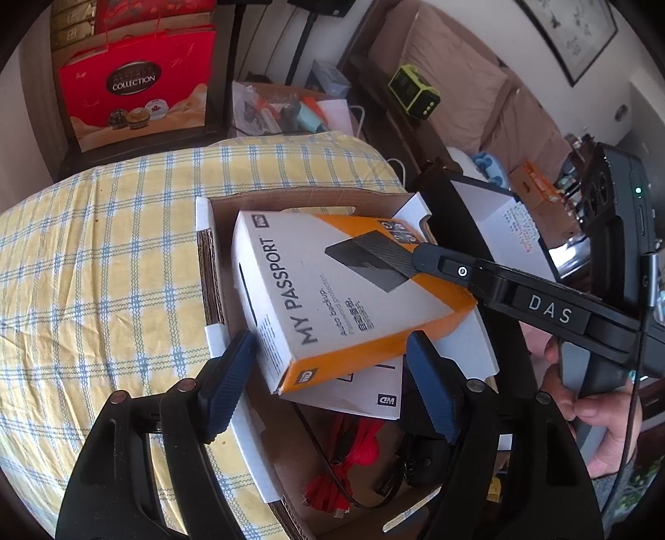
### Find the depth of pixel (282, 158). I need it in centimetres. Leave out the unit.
25.8

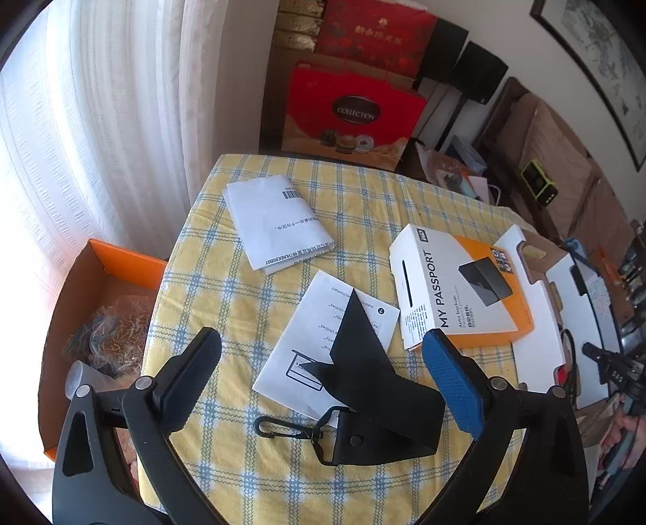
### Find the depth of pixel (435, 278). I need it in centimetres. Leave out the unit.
17.8

